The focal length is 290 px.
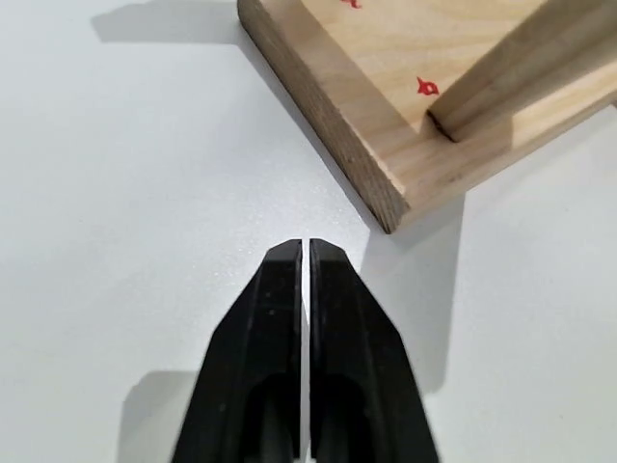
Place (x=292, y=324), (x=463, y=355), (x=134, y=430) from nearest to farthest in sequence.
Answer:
(x=292, y=324)
(x=134, y=430)
(x=463, y=355)

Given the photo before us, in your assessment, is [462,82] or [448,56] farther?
[448,56]

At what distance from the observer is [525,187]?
0.153 meters

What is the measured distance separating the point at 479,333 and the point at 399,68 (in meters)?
0.122

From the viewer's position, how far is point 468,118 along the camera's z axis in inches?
4.44

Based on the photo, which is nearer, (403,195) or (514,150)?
(403,195)

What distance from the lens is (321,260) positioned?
0.254 feet

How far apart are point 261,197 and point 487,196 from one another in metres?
0.111

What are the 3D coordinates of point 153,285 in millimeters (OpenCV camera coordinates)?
(-56, 17, 108)

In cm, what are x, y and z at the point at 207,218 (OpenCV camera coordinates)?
(-4.1, -0.8, 12.0)

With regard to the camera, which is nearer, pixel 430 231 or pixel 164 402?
pixel 164 402

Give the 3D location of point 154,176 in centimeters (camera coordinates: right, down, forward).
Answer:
(-6.4, -2.6, 12.4)

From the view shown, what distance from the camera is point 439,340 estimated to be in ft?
0.385

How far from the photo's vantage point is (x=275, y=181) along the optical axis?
132 mm

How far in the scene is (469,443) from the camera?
106 millimetres

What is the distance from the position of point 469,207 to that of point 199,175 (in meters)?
0.127

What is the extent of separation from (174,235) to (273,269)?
0.060 meters

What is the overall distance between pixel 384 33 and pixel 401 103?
0.150 ft

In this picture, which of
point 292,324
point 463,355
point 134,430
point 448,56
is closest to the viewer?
point 292,324

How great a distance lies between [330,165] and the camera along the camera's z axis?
13.9 cm

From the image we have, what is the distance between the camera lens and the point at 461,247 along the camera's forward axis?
0.134 m

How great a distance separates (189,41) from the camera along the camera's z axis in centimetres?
15.5

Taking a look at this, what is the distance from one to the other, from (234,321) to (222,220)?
0.066 metres
